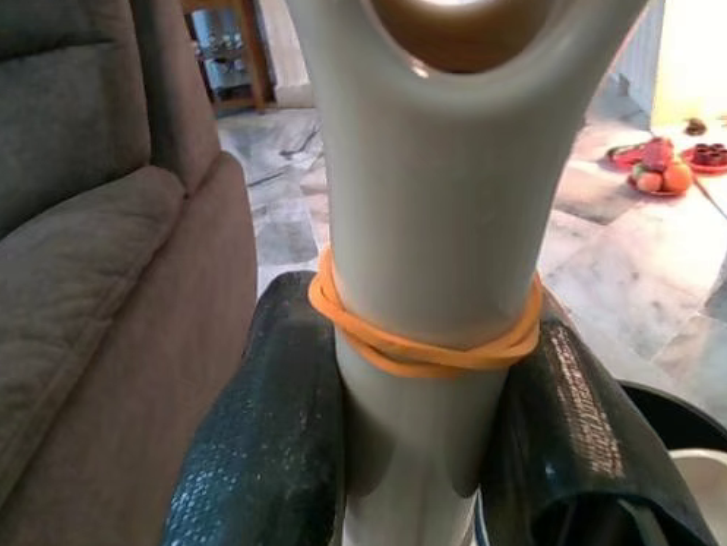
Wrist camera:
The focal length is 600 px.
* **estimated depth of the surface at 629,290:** 52.3 in.
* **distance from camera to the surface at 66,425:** 22.2 in.
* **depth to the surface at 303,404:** 2.6 in.
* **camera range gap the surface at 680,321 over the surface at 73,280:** 22.3 in.
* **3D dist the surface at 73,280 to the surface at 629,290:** 44.6 in.
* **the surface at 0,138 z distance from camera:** 32.4 in.
